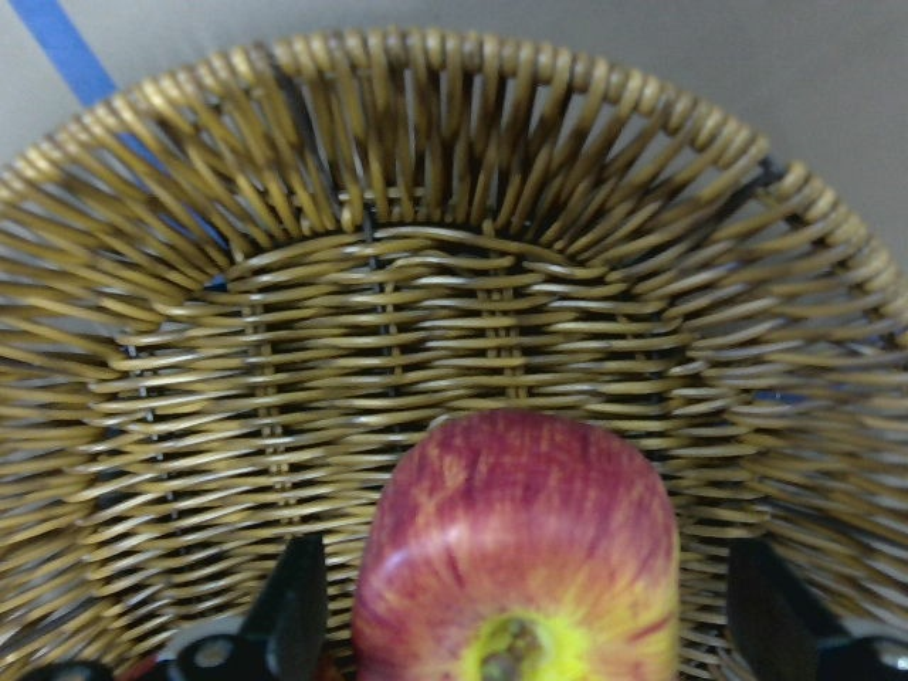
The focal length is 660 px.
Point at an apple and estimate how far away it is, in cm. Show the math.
Pixel: (521, 554)
Edges: (366, 545), (677, 545)
Apparent size = 677 - 366 = 311 px
Physical size: about 6.3 cm
Depth = focal length * physical size / apparent size = 660 * 6.3 / 311 = 13.4 cm
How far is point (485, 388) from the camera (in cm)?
18.2
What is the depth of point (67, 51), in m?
0.16
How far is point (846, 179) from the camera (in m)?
0.17
